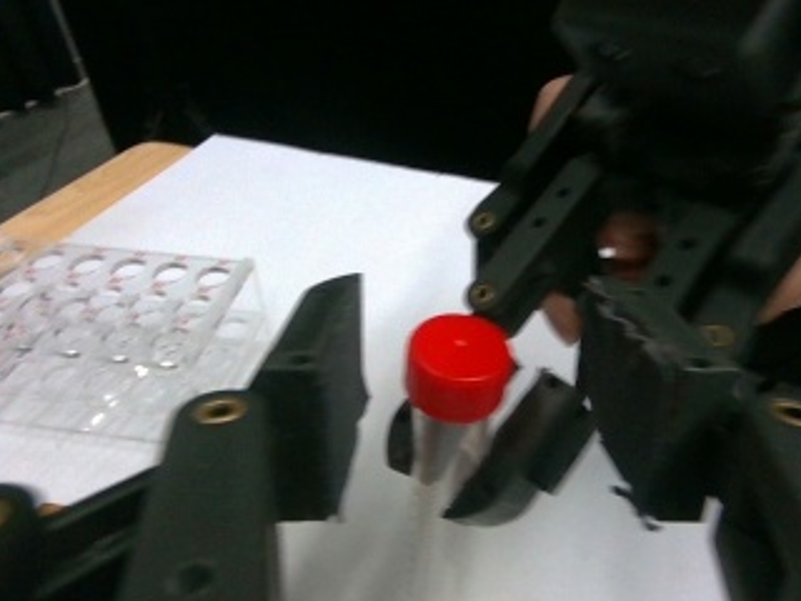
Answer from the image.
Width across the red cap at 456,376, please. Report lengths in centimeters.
2.0 cm
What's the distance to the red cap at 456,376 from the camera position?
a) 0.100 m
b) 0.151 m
a
